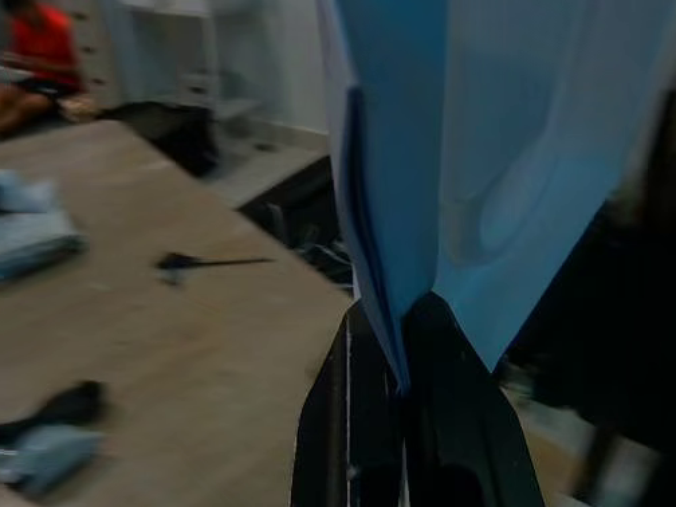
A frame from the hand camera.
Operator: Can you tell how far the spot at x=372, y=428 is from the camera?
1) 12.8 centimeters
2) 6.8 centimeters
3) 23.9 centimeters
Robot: 2) 6.8 centimeters
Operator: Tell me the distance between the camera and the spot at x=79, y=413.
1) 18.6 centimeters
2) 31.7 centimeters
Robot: 2) 31.7 centimeters
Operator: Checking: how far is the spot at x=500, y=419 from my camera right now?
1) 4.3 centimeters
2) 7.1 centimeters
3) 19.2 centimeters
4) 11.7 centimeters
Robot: 2) 7.1 centimeters
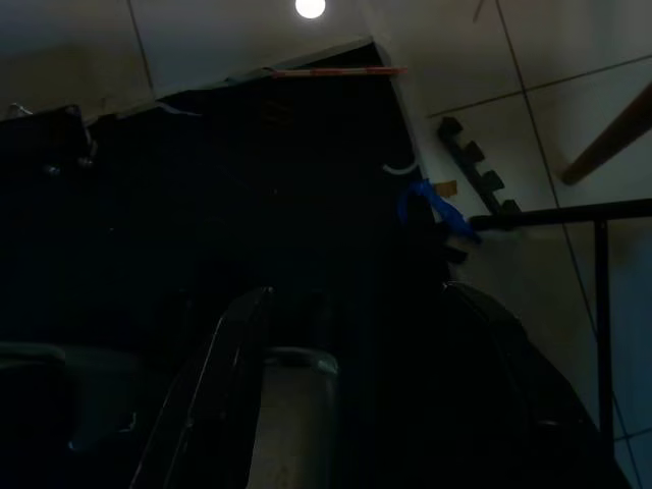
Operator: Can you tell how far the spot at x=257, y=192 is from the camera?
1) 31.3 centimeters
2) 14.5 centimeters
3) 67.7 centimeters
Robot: 3) 67.7 centimeters
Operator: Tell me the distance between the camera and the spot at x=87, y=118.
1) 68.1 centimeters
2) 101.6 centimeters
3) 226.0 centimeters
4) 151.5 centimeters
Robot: 1) 68.1 centimeters
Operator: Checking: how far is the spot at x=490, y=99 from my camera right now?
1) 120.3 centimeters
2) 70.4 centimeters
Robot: 2) 70.4 centimeters
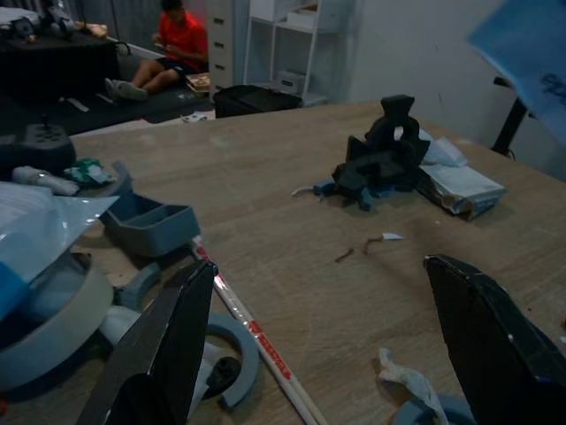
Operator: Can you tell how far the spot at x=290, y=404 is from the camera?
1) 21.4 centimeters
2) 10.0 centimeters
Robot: 1) 21.4 centimeters
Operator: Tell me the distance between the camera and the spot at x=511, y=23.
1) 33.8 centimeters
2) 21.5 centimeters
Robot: 2) 21.5 centimeters
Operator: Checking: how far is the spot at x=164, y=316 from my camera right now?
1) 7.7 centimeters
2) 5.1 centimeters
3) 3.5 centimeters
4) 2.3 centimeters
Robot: 1) 7.7 centimeters
